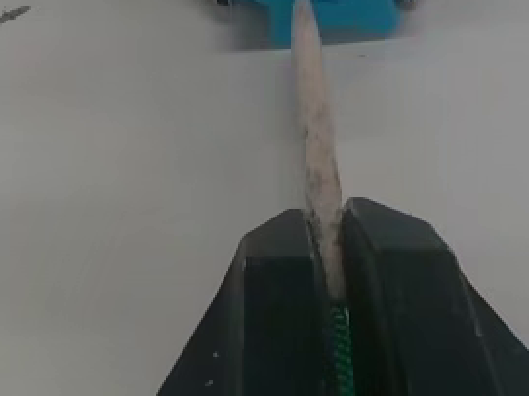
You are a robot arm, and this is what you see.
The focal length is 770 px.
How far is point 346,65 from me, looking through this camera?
About 134 mm from the camera.
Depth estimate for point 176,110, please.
The camera is 133 mm from point 176,110.
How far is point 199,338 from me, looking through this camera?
The camera is 75 mm from point 199,338.
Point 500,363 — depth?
About 68 mm from the camera.
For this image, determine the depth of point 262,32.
The depth is 139 mm.
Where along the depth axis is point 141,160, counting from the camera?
It's 129 mm away.
